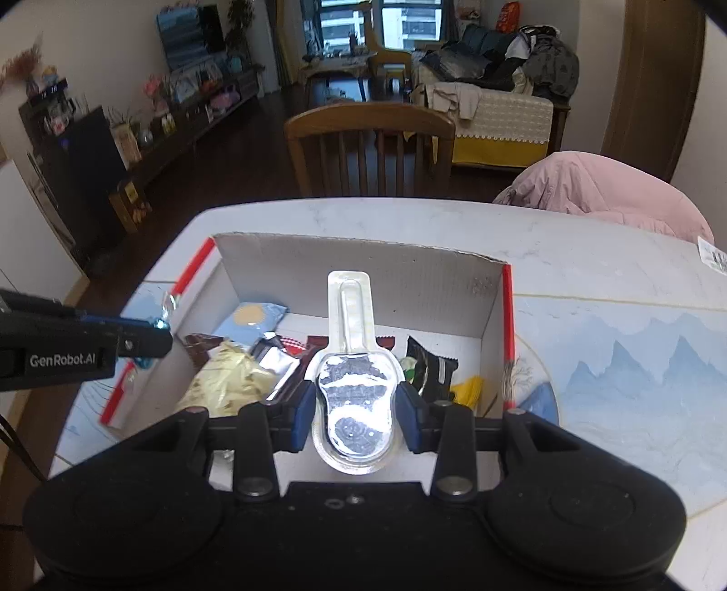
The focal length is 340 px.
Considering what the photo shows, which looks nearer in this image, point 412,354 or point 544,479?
point 544,479

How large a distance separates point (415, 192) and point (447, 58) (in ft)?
3.662

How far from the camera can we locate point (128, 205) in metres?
1.763

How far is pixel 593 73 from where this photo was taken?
117.7 cm

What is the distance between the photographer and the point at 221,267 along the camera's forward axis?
0.330 meters

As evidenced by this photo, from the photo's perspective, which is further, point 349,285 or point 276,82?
point 276,82

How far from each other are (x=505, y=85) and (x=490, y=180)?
590 millimetres

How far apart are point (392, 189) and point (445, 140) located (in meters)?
1.229

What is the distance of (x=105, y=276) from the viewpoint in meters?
1.626

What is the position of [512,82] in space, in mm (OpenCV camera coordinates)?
(843, -1237, 1397)

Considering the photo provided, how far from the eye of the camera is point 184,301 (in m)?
0.274

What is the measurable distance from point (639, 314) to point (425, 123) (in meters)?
0.661

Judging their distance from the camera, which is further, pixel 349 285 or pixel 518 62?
pixel 518 62

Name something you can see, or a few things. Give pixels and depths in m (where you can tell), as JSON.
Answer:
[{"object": "crumpled yellow wrapper", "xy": [227, 380], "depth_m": 0.225}, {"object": "clear spoon-shaped foil-lidded snack pack", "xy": [352, 364]}, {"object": "box", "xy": [364, 255], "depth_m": 0.288}]

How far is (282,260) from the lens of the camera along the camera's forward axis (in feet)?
1.037

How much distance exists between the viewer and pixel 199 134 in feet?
8.462

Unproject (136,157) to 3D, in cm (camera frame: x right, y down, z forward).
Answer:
(-161.1, -111.0, 189.5)

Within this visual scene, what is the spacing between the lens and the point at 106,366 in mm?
109
